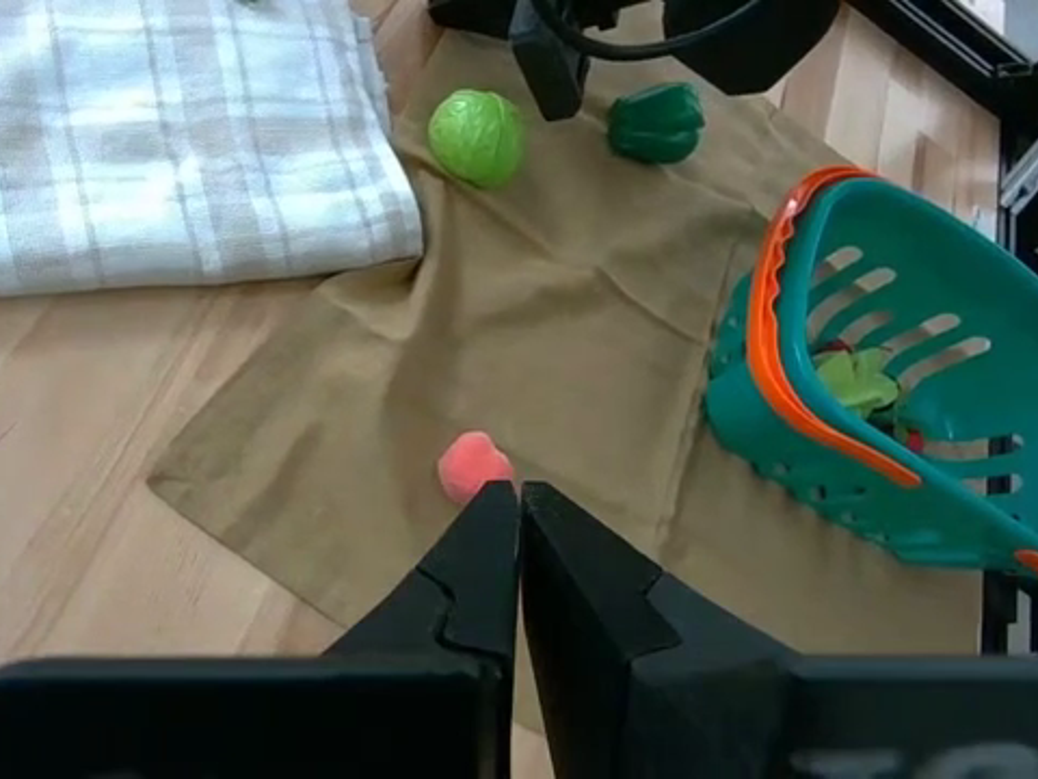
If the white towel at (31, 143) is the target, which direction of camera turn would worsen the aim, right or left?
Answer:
Right.
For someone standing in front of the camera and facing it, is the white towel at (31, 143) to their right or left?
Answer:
Right.
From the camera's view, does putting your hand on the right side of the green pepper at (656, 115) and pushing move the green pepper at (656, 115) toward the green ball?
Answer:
Yes.
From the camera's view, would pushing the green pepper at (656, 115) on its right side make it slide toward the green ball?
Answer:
Yes.
